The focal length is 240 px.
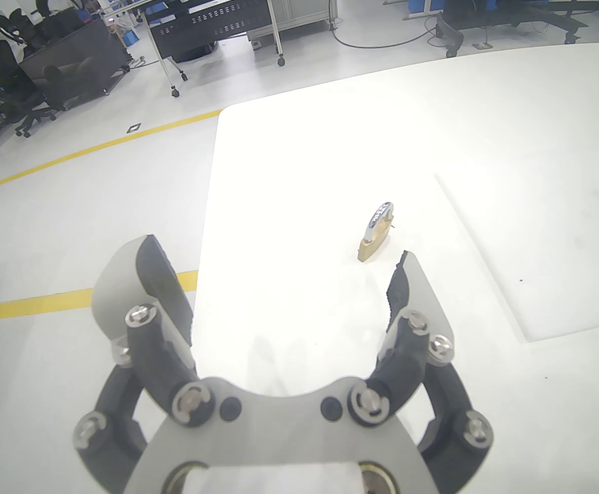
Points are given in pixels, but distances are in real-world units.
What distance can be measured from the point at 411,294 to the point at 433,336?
18mm

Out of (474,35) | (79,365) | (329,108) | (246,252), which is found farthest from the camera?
(474,35)

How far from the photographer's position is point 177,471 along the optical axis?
0.164 feet

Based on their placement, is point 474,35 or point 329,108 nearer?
point 329,108

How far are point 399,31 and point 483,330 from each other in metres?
3.18

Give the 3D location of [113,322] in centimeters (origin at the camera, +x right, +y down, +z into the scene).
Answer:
(-7.0, 2.9, 8.5)

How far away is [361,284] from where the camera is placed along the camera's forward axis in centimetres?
24.5

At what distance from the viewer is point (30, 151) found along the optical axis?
242.6 centimetres

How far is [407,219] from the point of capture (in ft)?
0.90

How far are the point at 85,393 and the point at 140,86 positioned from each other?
340.9 centimetres

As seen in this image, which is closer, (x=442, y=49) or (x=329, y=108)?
(x=329, y=108)

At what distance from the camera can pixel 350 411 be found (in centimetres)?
6.0

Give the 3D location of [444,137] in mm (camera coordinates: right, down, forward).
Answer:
(200, -150, 333)

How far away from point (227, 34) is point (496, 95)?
257.0 cm

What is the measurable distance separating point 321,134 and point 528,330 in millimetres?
350

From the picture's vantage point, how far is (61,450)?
2.633 ft

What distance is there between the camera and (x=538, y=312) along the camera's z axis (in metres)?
0.20

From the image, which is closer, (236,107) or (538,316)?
(538,316)

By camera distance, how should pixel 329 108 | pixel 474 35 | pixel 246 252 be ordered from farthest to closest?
pixel 474 35 > pixel 329 108 > pixel 246 252

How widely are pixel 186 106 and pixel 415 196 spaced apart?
2597 mm

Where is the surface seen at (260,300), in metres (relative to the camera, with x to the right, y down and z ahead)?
(-0.041, 0.056, 0.253)

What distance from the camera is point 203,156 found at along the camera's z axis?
5.540 feet

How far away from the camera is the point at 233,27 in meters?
2.00
